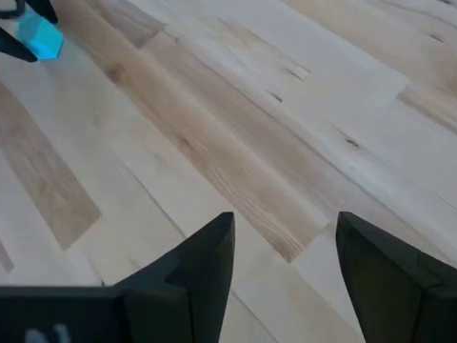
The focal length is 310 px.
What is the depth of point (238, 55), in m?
0.30
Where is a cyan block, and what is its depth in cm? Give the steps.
Location: (38, 34)
Edges: (28, 48), (51, 23)
Size in the image = sqrt((51 - 28)^2 + (48 - 23)^2) = 34 px
Real size ≈ 3.9 cm
Distance = focal length * real size / size in the image = 310 * 3.9 / 34 = 35.6 cm
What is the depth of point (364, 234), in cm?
8.4
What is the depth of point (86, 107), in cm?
31.8
